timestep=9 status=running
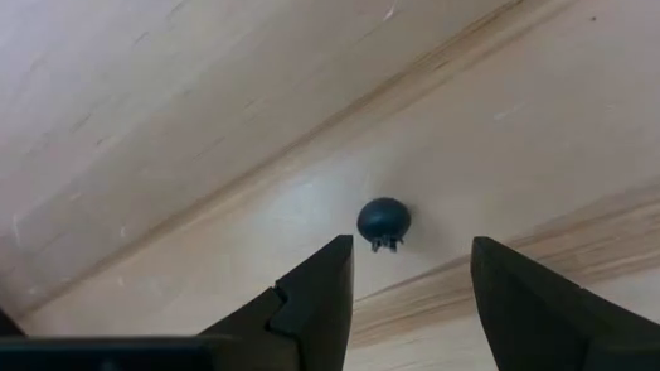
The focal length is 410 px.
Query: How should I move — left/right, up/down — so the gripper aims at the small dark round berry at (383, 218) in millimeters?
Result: 8mm to the left and 4mm up.
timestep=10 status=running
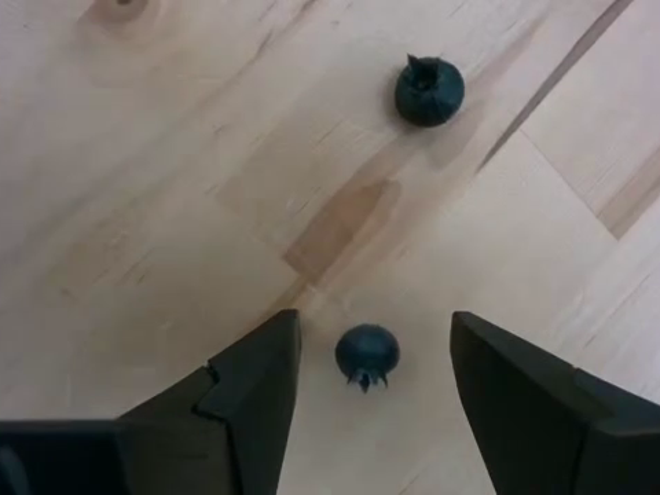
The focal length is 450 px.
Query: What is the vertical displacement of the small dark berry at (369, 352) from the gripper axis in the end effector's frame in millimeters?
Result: Nudge it 4mm down.
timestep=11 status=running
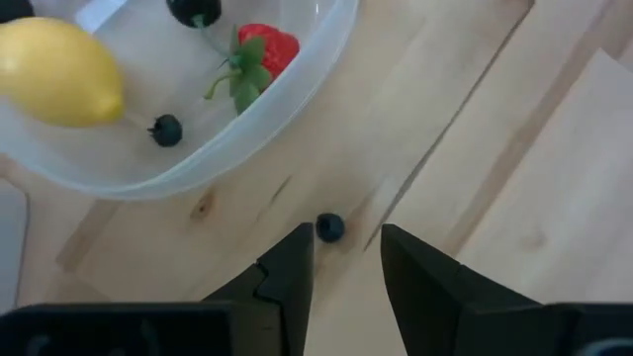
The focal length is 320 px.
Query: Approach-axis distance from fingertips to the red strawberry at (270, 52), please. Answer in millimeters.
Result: 76mm ahead.
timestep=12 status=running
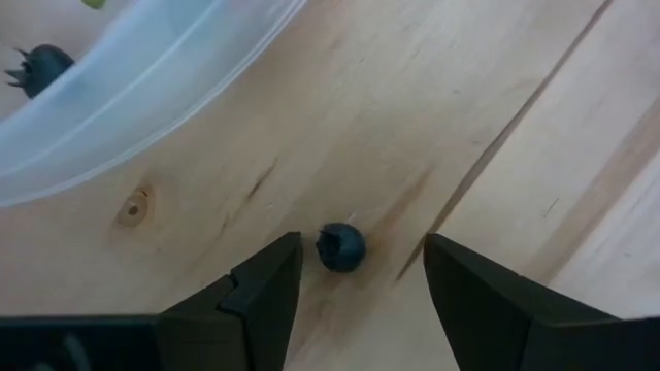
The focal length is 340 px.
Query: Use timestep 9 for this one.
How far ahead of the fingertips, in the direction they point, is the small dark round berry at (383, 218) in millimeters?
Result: Something like 14mm.
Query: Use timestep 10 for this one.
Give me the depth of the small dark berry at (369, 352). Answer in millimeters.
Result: Around 106mm.
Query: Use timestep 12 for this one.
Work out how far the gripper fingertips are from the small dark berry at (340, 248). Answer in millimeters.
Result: Around 8mm, I'd say.
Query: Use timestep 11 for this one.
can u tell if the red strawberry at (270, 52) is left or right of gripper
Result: Left, I think.
